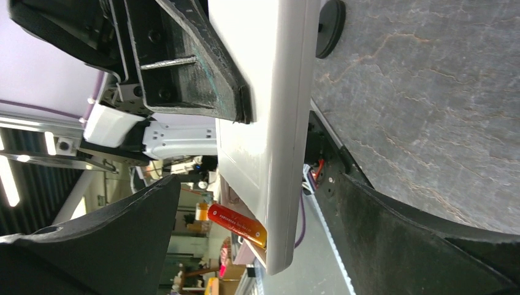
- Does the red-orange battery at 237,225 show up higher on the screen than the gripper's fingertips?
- no
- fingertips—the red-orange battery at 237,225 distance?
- 28 mm
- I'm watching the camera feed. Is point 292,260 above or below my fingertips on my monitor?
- below
